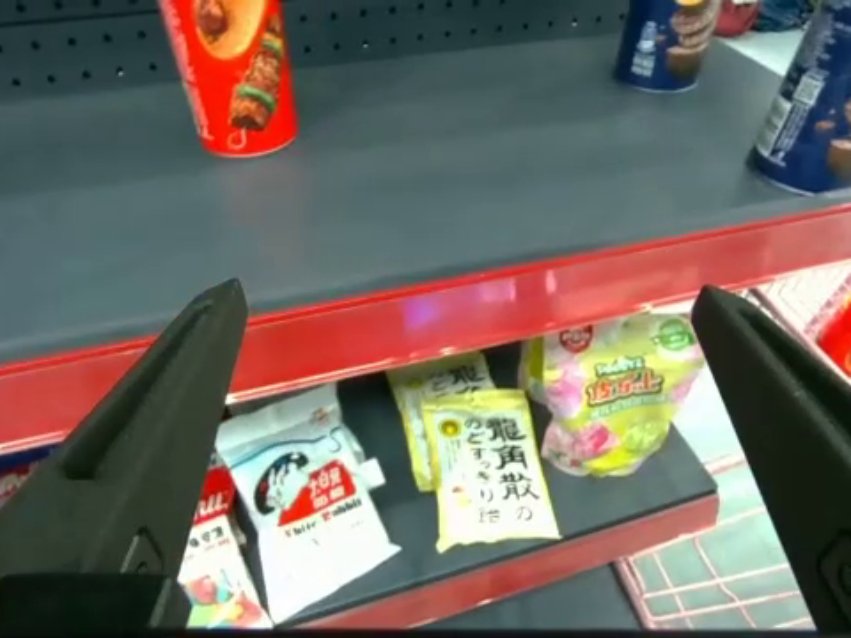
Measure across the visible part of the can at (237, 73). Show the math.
Actual size ≈ 6.6 cm
Edge pixels: (183, 81), (290, 66)
Apparent size = √((290 − 183)² + (81 − 66)²) = 108 px
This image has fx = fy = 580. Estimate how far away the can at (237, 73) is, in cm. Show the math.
Depth = focal length × actual size / apparent size = 580 × 6.6 / 108 = 35.4 cm
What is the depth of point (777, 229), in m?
0.342
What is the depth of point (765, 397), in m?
0.104
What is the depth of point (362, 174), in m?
0.367
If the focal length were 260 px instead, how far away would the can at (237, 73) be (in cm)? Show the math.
Depth = focal length × actual size / apparent size = 260 × 6.6 / 108 = 15.9 cm
